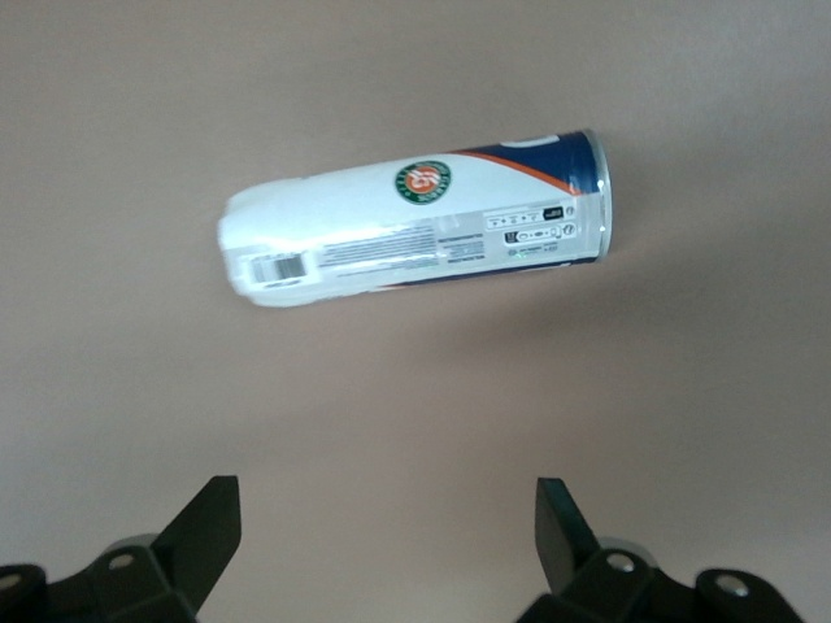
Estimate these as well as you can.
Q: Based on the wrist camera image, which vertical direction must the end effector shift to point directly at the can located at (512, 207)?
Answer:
up
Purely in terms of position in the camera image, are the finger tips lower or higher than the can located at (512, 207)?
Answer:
lower
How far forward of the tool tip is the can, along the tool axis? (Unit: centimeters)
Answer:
10 centimetres
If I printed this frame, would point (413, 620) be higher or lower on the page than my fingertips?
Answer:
lower
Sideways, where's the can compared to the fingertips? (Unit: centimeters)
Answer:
right: 6 centimetres
